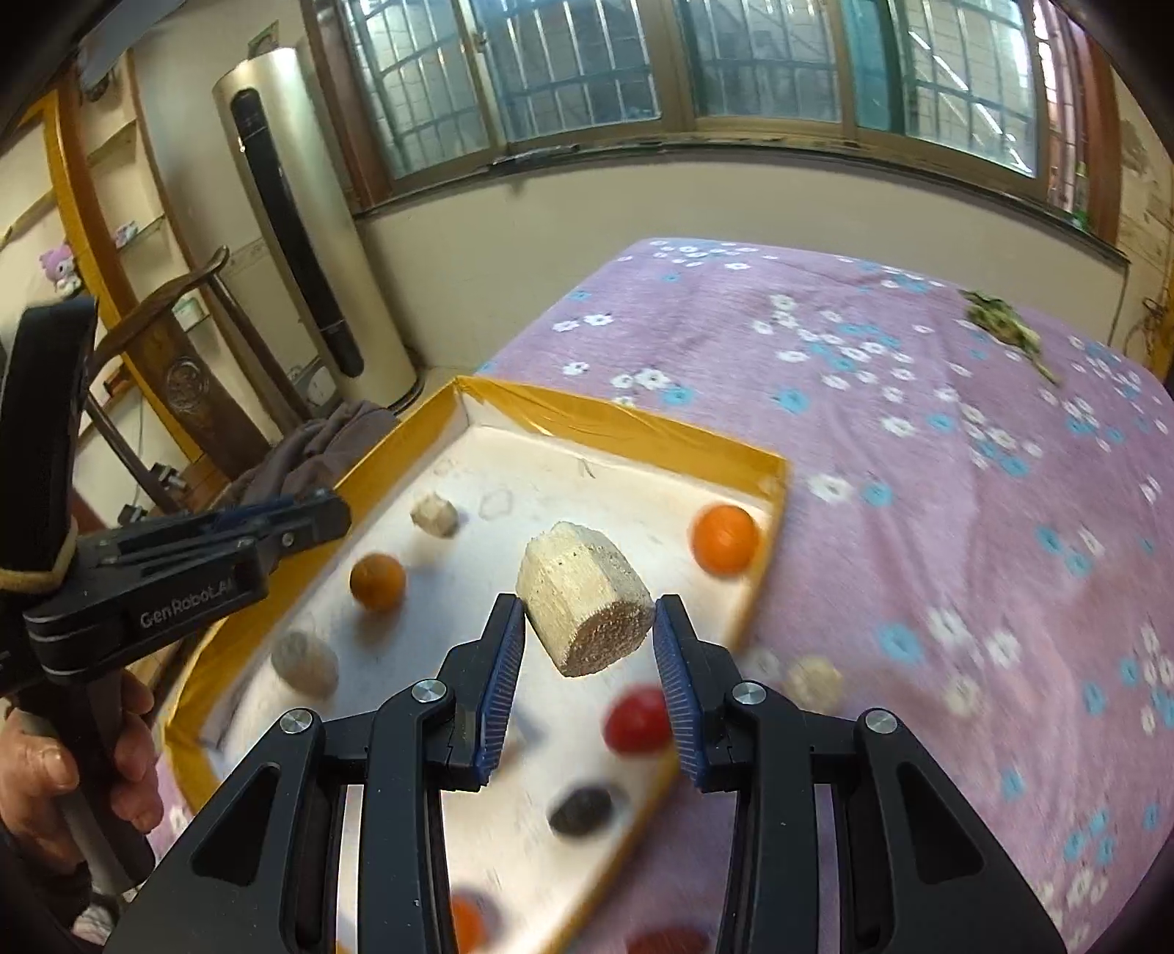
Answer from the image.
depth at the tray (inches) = 10.3
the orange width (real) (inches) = 1.3
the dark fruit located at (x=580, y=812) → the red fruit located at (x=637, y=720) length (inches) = 1.7
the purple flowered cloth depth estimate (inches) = 9.4
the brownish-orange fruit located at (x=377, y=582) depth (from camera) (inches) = 8.4
